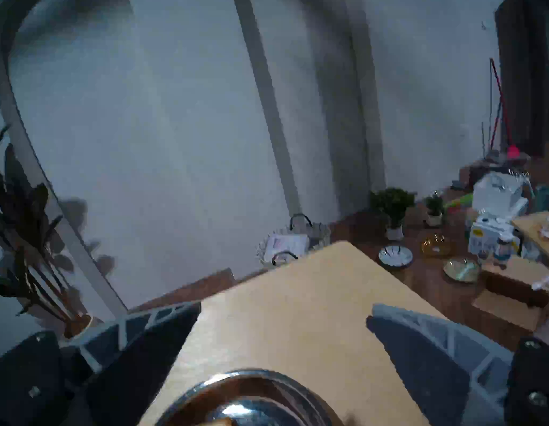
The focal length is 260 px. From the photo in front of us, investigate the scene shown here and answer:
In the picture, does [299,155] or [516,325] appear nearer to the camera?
[516,325]

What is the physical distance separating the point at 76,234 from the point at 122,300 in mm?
552

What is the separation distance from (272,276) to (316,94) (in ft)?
5.179

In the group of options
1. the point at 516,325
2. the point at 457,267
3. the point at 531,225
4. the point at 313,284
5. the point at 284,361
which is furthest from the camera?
the point at 457,267

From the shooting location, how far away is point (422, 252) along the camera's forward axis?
4.851 ft

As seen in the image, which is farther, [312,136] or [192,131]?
[312,136]

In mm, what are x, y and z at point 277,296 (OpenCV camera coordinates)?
(5, 138, 423)

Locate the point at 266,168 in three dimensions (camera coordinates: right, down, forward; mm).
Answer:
(-47, -267, 1586)

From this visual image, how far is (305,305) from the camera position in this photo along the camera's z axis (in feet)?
1.278

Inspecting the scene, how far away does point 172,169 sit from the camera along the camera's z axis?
5.164ft

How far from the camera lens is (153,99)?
1424 millimetres

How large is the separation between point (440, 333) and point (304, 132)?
181.0 centimetres

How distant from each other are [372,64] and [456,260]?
1.299 metres

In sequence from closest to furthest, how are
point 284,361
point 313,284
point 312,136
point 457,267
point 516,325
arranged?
point 284,361, point 313,284, point 516,325, point 457,267, point 312,136

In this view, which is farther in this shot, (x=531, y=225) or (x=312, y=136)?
(x=312, y=136)

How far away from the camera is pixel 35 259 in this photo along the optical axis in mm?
1216

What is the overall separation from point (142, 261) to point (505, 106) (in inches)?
146.74

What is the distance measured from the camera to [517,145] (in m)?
2.655

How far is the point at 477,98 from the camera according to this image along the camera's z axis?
2.225 metres

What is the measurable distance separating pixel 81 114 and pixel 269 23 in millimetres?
1195

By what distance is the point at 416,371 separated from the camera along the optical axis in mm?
77

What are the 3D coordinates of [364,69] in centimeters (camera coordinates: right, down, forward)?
(59.3, -96.4, 167.6)

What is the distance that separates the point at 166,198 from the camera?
1618 millimetres
